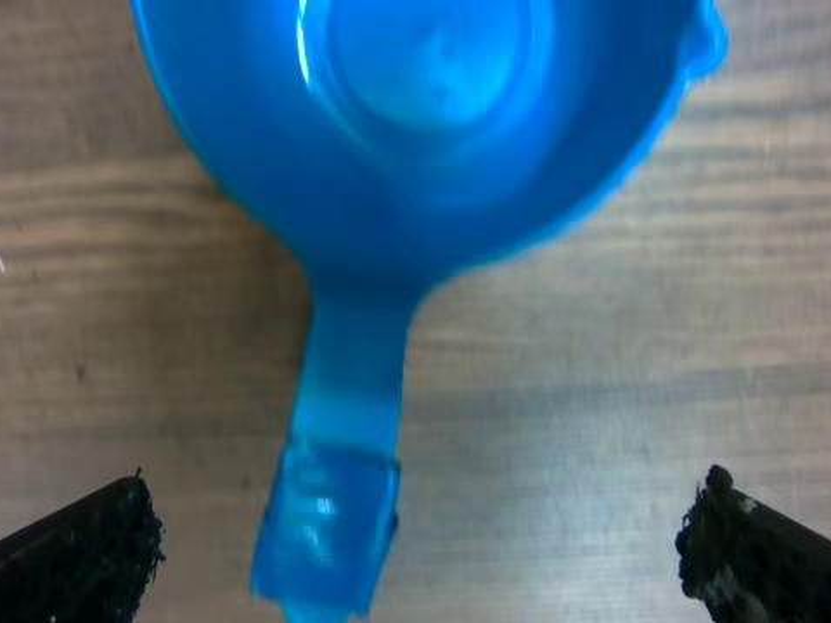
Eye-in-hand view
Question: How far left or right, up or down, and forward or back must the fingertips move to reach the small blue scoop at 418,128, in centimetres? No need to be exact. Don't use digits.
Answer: Zero centimetres to the left, five centimetres up, seven centimetres forward

